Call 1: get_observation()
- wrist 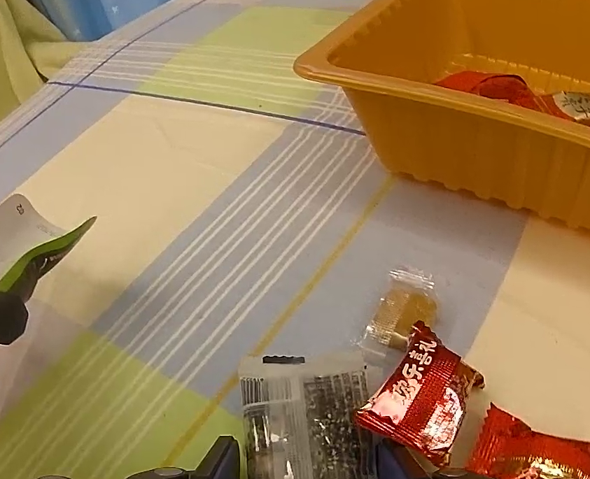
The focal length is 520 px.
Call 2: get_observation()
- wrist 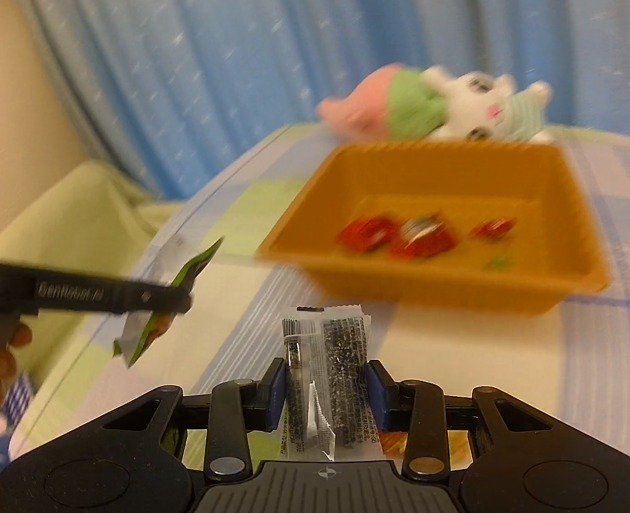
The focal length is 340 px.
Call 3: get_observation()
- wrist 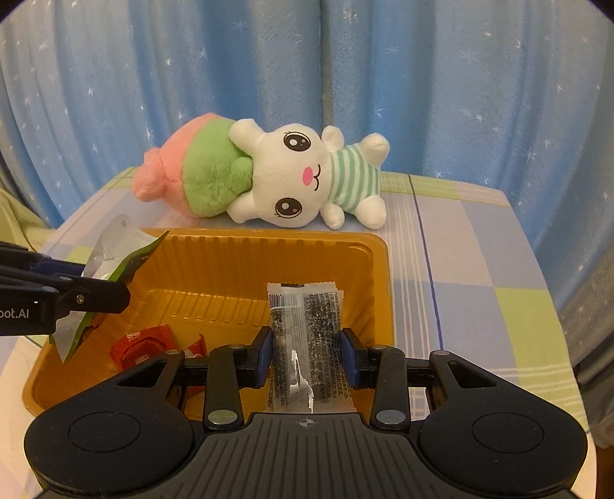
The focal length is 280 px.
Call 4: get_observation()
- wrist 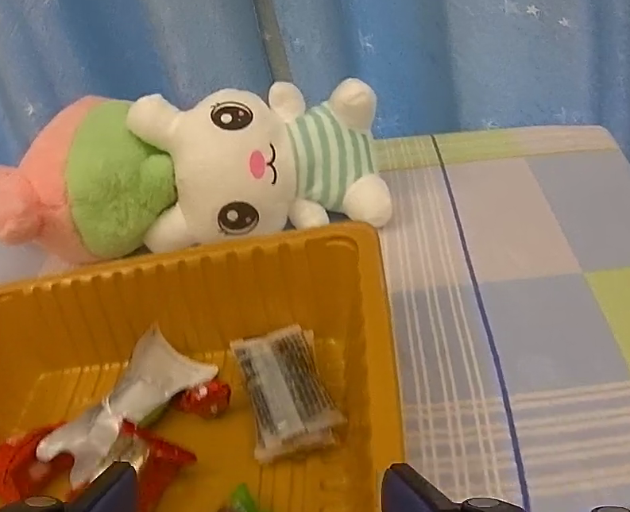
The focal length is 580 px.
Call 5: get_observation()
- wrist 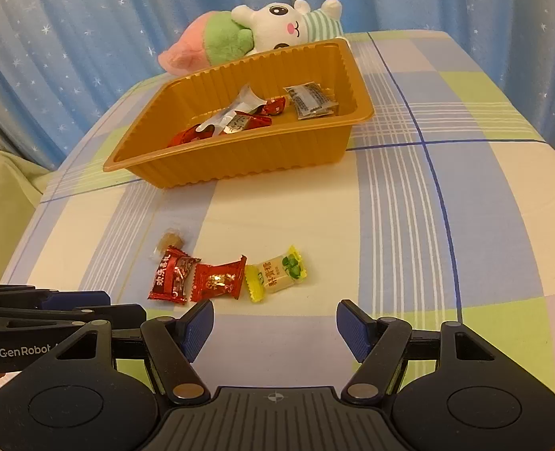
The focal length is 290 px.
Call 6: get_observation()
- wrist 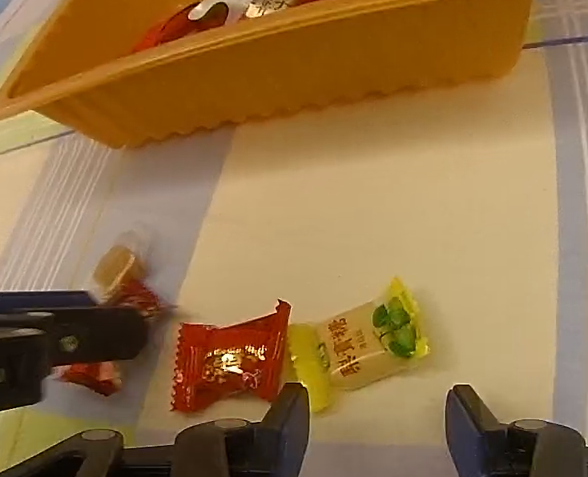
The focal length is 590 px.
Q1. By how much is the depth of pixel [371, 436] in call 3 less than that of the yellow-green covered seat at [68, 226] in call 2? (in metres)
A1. 0.964 m.

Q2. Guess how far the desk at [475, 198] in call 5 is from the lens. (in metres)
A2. ~0.219 m.

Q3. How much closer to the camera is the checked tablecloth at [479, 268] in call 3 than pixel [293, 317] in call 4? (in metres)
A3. 0.073 m.

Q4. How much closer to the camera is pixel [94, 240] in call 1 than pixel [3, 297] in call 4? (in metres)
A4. 0.099 m.

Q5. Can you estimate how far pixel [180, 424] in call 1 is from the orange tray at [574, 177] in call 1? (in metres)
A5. ~0.184 m.

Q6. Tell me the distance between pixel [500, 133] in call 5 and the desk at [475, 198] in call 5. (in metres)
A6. ~0.114 m.

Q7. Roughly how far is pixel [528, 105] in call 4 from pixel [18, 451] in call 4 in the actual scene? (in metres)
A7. ~0.557 m.

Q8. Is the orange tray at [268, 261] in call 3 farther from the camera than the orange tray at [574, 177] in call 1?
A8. Yep.

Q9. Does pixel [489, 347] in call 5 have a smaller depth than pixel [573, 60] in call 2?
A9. Yep.

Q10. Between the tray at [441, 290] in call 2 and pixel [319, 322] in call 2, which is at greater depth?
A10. The tray at [441, 290] in call 2.

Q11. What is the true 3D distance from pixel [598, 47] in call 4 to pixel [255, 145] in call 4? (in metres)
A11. ~0.392 m.

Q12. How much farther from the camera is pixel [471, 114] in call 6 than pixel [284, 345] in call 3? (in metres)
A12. 0.099 m.

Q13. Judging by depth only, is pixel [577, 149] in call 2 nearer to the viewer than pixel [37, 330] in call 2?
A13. Yep.

